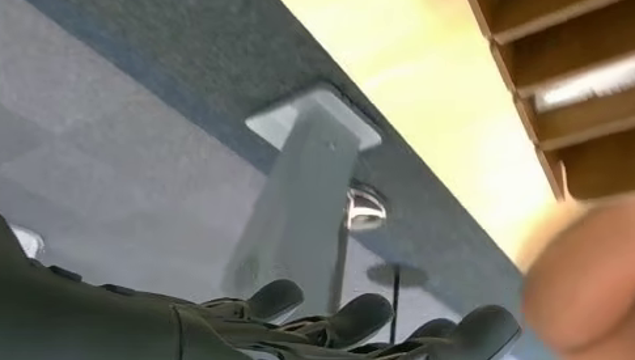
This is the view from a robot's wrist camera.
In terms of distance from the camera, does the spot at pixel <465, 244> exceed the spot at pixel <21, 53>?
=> yes
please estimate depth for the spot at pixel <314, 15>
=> 0.36m
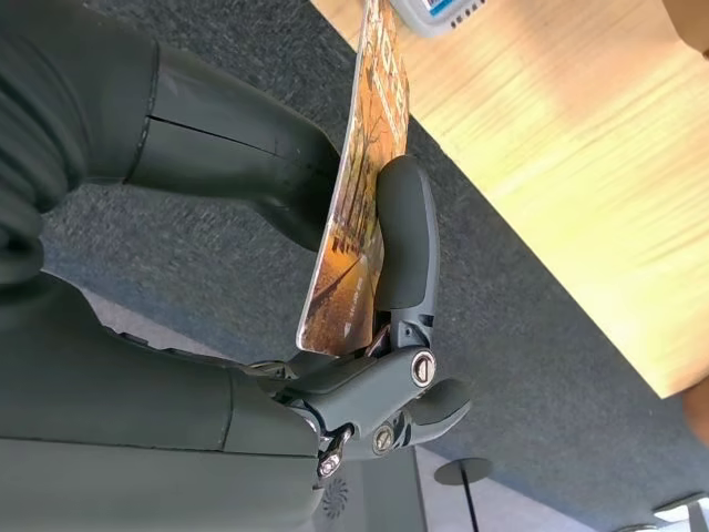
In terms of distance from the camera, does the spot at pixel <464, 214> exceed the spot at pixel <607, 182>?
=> yes
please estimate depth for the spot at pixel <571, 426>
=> 1.95m
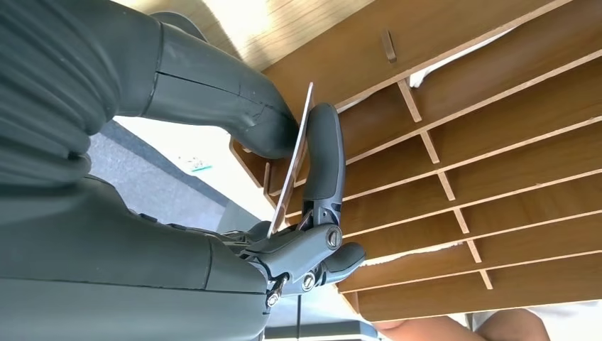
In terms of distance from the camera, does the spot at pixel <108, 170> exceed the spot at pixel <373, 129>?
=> yes
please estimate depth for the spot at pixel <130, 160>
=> 1.47m
